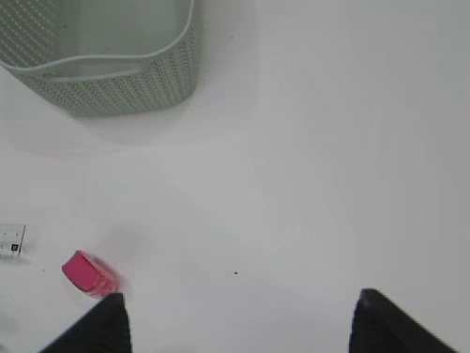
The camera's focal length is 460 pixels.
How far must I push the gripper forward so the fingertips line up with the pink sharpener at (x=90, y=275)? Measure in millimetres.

182 millimeters

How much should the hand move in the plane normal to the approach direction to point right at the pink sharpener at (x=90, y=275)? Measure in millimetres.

101 millimeters to the left, 106 millimeters down

